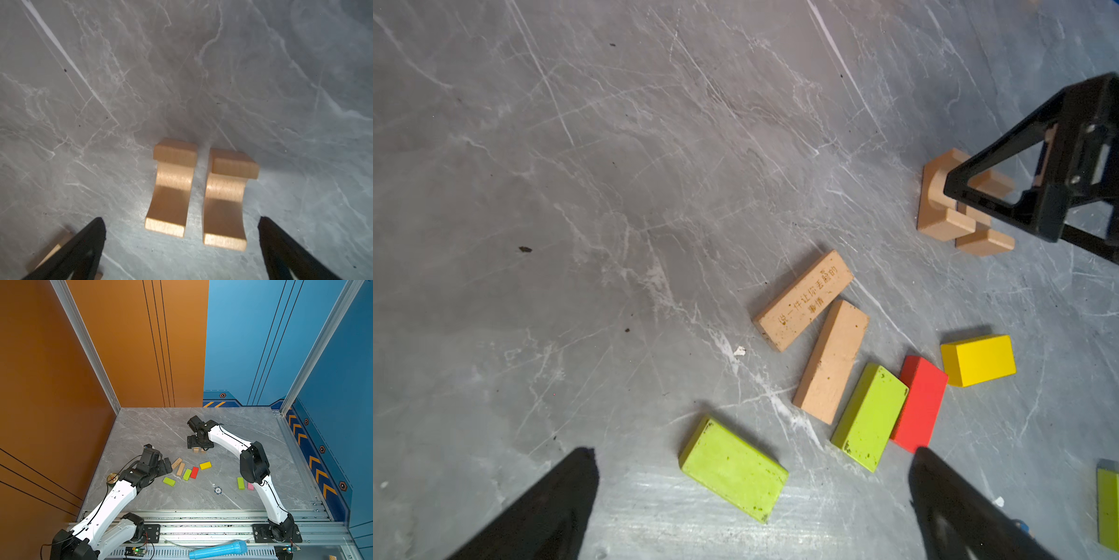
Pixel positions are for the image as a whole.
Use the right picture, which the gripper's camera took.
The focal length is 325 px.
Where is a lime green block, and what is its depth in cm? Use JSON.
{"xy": [870, 417], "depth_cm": 22.1}
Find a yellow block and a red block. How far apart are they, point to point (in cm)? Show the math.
Yellow block: pixel (979, 360), depth: about 25.7 cm
Red block: pixel (920, 403), depth: about 23.5 cm
Offset in the image plane: about 6.2 cm
Depth offset = 25.7 - 23.5 = 2.2 cm
Straight-line distance = sqrt(offset in the image plane^2 + depth offset^2) = sqrt(6.2^2 + 2.2^2) = 6.6 cm
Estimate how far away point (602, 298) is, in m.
0.192
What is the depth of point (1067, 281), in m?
0.326
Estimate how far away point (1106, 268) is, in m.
0.349
